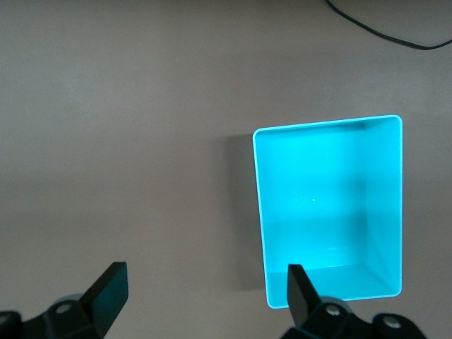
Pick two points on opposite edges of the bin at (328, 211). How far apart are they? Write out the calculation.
Physical size ≈ 24.9 cm
Opposite edges: (260, 218), (402, 205)
Size in pixels = √((402 - 260)² + (218 - 205)²) = 143 px
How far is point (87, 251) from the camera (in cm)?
55.8
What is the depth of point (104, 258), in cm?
56.0
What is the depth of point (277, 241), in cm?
55.6
